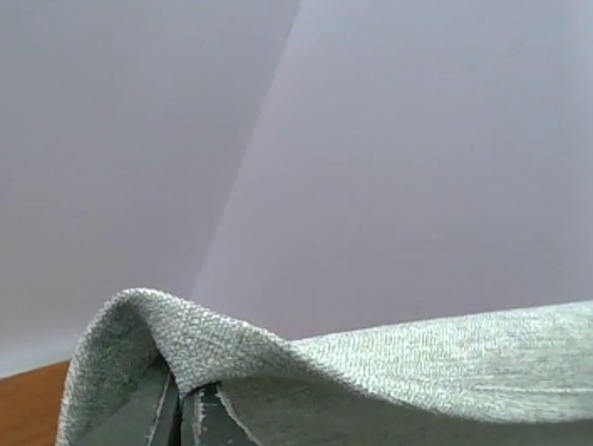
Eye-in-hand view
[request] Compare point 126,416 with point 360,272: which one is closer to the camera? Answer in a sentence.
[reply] Point 126,416 is closer.
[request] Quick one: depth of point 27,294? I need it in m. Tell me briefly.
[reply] 0.854 m.
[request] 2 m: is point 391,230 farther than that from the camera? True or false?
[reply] False
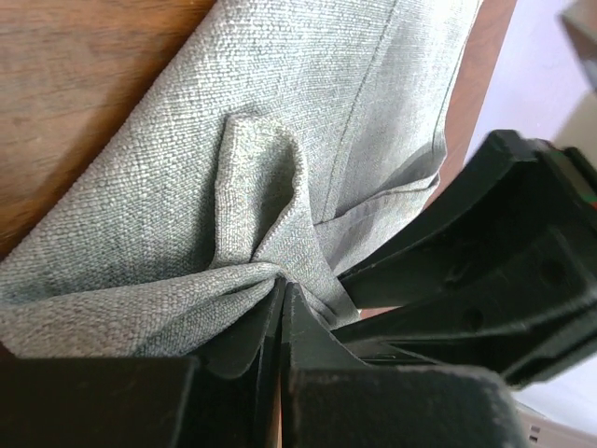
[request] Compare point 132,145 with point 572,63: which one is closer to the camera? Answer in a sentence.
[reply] Point 132,145 is closer.
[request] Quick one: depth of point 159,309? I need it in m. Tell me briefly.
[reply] 0.082 m.
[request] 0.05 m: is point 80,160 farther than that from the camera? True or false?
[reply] True
